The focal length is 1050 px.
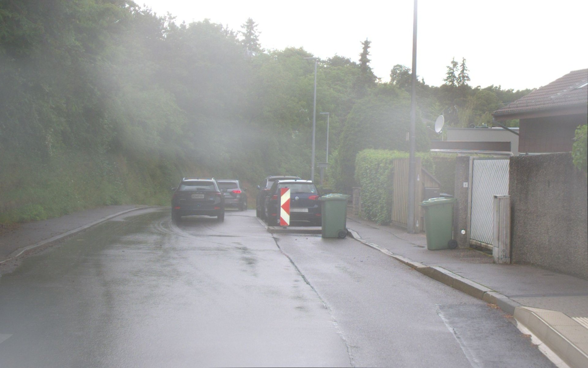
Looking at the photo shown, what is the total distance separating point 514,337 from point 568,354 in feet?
4.19

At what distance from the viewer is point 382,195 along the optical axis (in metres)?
31.4

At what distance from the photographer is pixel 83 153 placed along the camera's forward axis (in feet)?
139

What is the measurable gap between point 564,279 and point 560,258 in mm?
1208

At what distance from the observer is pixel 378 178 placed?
105ft

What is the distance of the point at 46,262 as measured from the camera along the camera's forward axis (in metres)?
17.9

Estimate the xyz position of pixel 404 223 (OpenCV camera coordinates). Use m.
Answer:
(3.11, 1.17, 29.05)

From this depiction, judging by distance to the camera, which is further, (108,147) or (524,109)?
(108,147)

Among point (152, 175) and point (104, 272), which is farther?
point (152, 175)

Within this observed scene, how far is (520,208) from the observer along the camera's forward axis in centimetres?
1756

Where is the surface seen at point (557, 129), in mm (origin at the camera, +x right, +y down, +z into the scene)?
(10313, -1962, 40706)

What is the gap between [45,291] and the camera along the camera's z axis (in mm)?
13288

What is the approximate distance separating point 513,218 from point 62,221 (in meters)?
15.6

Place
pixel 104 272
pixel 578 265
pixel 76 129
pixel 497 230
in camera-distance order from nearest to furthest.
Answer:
pixel 578 265, pixel 104 272, pixel 497 230, pixel 76 129

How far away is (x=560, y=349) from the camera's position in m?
9.09

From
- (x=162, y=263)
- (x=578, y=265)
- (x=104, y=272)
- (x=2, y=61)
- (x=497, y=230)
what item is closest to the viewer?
(x=578, y=265)

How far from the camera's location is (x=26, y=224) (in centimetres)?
2694

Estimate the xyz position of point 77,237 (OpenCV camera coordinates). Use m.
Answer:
(-5.09, 1.34, 24.94)

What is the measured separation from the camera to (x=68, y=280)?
15.4 m

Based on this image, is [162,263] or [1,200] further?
[162,263]

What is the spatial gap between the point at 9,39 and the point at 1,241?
49.7 feet

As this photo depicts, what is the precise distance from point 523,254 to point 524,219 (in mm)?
592

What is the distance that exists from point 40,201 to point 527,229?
17659mm
